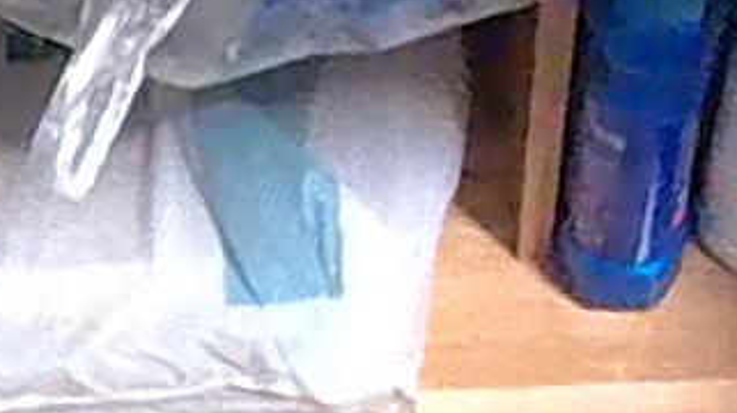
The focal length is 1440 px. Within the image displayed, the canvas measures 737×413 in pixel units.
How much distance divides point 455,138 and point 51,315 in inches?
8.08

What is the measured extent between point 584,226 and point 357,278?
0.13m

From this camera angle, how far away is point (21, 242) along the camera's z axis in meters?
0.64

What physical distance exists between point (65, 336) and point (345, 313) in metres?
0.11

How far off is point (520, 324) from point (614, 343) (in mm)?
49

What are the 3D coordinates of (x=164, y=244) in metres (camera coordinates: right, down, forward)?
(-0.085, 0.016, 0.623)

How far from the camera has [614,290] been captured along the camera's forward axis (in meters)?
0.70

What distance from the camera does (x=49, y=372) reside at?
1.997 feet

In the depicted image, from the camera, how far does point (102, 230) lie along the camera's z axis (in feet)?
2.08

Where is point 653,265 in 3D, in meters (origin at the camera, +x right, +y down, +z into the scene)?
(0.137, 0.029, 0.685)

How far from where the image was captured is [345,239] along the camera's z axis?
613mm

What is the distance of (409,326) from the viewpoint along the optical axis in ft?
2.12

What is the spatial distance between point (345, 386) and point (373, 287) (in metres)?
0.04

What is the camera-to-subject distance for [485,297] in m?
0.73

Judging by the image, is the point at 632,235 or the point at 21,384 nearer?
the point at 21,384

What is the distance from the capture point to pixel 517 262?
2.420ft

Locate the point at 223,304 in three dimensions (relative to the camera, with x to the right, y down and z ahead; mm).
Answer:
(-59, 40, 611)

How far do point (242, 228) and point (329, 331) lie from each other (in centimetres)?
5.8

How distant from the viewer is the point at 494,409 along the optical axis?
674 mm
